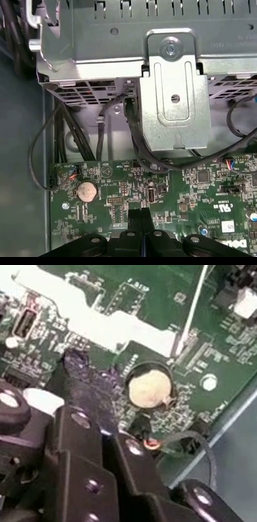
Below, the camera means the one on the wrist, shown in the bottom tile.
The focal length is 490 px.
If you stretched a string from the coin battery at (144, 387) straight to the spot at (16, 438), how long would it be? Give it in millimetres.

123

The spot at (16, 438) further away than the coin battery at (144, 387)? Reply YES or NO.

NO.

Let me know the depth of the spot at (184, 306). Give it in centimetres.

21.5

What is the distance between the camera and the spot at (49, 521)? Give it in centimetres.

8.0

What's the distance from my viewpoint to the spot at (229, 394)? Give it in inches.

9.5

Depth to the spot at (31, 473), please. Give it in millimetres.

113

